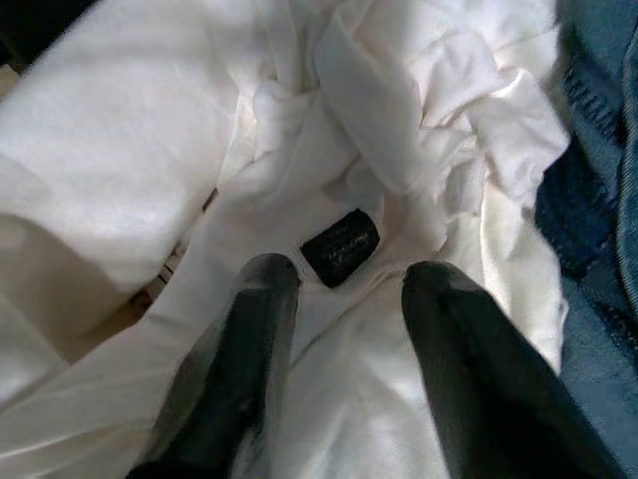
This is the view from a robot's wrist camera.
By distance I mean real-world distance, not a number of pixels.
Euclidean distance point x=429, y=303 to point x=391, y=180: 2.3 inches
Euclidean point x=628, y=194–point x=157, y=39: 6.3 inches
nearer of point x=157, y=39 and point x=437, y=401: Point x=437, y=401
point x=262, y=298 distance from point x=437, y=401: 1.6 inches
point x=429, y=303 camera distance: 3.3 inches
